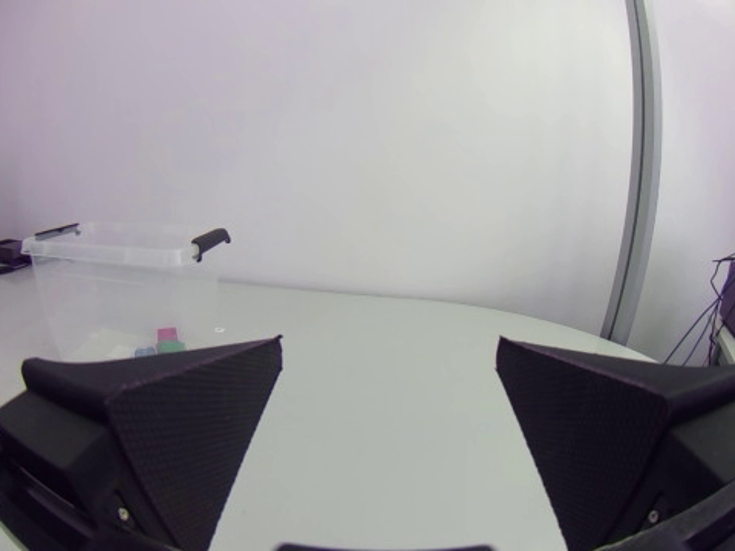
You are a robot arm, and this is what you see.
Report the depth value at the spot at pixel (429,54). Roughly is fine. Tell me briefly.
Looks like 0.67 m.
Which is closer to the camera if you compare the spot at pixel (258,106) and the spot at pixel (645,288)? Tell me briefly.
The spot at pixel (258,106) is the nearer one.
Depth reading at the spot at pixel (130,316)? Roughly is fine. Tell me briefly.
Depth: 0.34 m.
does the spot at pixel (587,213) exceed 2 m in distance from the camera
no
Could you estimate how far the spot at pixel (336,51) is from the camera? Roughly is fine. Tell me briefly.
Close to 0.67 m.
